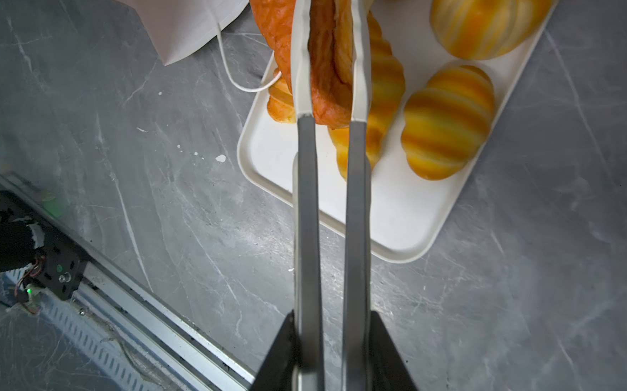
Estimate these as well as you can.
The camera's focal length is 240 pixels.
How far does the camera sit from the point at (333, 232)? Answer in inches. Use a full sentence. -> Measured from the camera, the point at (333, 232) is 9.9 in away.
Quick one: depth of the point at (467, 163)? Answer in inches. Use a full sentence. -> From the look of it, the point at (467, 163) is 7.5 in from the camera.
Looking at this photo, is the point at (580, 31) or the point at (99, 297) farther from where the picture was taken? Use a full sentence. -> Between the point at (580, 31) and the point at (99, 297), the object deeper in the scene is the point at (99, 297).
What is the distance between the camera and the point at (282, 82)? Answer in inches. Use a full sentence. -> In camera coordinates, the point at (282, 82) has a depth of 9.0 in.
